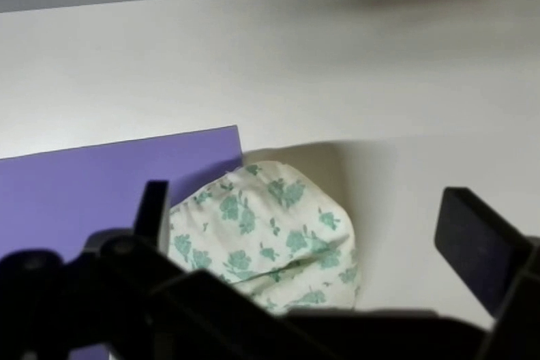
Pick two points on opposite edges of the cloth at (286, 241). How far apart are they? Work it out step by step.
Physical span ≈ 11.1 cm
Edges: (192, 195), (359, 278)
Span in pixels = √((359 − 192)² + (278 − 195)²) = 186 px
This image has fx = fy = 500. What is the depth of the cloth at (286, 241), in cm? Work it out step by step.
Distance = focal length × physical span ÷ span in pixels = 500 × 11.1 ÷ 186 = 29.8 cm
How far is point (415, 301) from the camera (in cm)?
36.4
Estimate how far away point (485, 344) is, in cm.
7.8
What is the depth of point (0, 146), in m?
0.349
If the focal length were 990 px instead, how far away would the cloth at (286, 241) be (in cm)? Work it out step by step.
Distance = focal length × physical span ÷ span in pixels = 990 × 11.1 ÷ 186 = 59.1 cm
